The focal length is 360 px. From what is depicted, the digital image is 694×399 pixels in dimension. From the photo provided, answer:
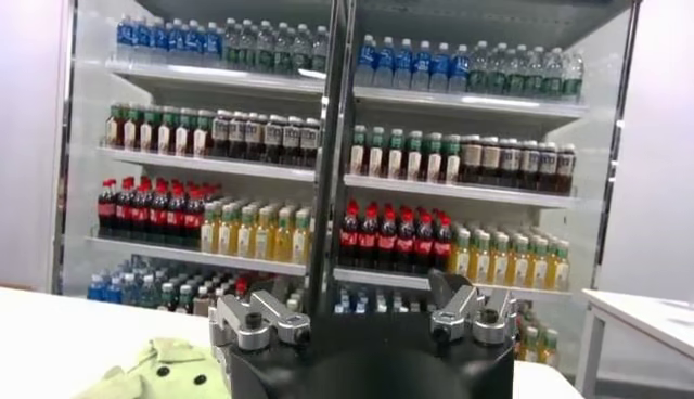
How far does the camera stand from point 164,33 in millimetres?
1426

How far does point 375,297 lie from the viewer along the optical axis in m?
1.517

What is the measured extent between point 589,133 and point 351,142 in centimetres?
89.8

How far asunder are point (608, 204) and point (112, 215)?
185.1cm

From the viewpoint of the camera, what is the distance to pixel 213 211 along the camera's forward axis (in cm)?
140.6

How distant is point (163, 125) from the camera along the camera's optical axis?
142.3 centimetres

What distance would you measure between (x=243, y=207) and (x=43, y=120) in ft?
5.301

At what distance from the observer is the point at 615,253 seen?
6.230 ft

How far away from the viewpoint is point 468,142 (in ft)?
4.531

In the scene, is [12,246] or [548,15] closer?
[548,15]

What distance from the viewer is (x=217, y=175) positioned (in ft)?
5.476

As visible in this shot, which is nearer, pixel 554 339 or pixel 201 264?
pixel 554 339

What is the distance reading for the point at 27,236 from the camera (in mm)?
2130

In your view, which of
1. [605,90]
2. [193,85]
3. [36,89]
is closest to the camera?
[605,90]

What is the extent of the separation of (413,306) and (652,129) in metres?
1.594

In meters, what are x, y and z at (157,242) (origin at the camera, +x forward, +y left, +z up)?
(1.416, 0.764, -0.145)

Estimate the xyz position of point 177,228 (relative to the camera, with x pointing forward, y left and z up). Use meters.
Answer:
(1.408, 0.681, -0.088)

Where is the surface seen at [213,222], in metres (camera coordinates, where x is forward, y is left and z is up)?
(1.403, 0.537, -0.066)

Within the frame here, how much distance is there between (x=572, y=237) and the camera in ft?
4.478

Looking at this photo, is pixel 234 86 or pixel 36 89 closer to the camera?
pixel 234 86

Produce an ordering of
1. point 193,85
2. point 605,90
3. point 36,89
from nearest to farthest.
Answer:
1. point 605,90
2. point 193,85
3. point 36,89

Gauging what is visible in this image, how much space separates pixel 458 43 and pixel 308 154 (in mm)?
775

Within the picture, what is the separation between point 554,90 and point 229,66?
1.285 m
